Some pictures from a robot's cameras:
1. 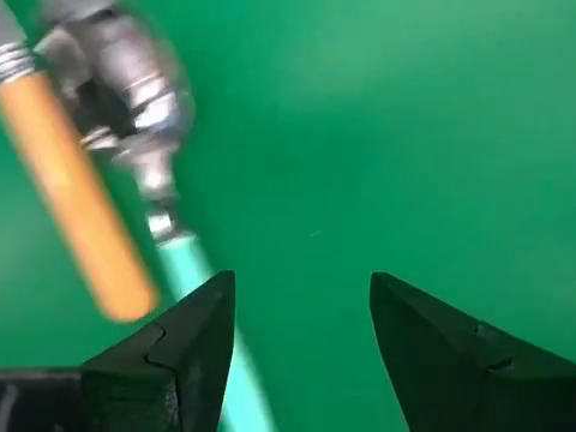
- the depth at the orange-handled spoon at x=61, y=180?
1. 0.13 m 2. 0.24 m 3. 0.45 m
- 1
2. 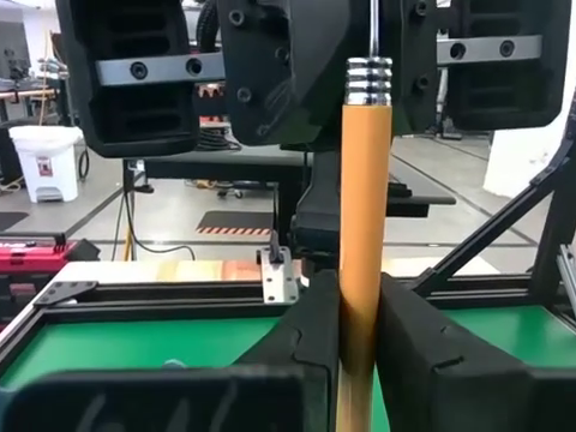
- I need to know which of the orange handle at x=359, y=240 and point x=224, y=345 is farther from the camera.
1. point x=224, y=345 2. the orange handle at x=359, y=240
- 1
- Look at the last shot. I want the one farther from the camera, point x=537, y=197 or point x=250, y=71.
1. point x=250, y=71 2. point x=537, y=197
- 2
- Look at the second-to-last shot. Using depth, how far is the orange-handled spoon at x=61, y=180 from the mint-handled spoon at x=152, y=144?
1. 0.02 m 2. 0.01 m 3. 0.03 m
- 3
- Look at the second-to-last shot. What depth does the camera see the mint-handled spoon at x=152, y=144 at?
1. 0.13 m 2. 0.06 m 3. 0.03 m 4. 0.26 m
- 1
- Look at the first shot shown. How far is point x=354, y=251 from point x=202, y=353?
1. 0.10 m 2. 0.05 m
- 1
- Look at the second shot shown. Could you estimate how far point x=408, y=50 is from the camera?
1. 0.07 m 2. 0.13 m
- 2
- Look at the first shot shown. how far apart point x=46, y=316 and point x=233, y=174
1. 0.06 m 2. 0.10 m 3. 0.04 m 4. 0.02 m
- 2
